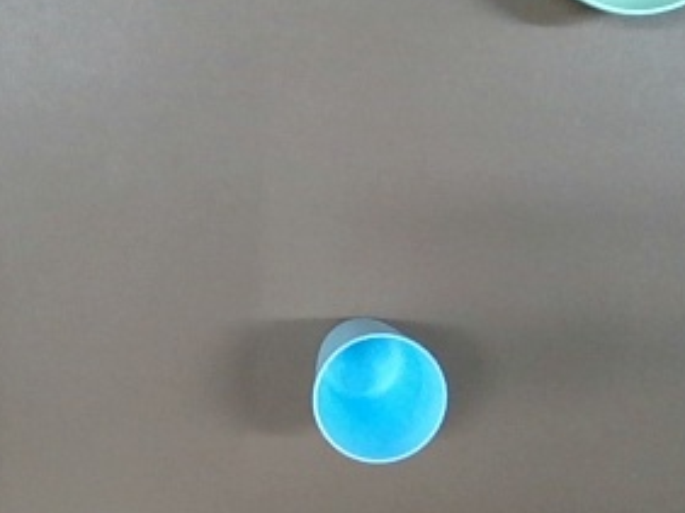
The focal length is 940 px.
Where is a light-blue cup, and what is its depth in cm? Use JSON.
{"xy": [382, 390], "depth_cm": 60.6}
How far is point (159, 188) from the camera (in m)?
0.601
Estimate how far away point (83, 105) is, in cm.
59.2
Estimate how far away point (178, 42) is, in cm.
58.6
